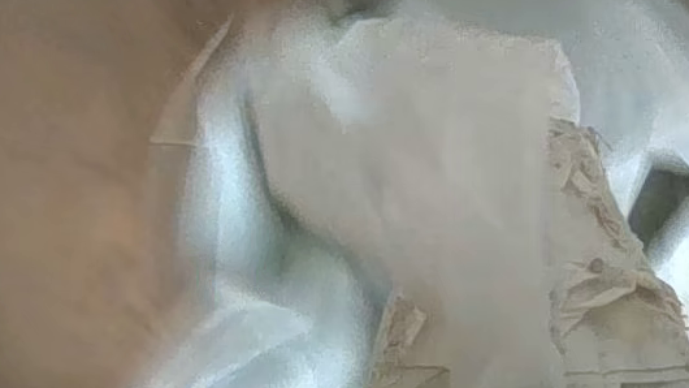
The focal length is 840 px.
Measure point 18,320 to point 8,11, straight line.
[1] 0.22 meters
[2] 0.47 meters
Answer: [1]
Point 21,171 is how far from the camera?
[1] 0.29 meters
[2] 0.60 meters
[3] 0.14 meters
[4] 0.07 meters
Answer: [2]
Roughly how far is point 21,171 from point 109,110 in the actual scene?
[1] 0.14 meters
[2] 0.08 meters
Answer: [2]
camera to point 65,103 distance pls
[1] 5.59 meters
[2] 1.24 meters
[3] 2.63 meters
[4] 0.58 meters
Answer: [4]
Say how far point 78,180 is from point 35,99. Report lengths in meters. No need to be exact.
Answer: 0.06 meters
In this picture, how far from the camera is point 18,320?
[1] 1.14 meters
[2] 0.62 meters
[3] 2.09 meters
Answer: [2]
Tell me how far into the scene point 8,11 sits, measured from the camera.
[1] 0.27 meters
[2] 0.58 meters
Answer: [2]
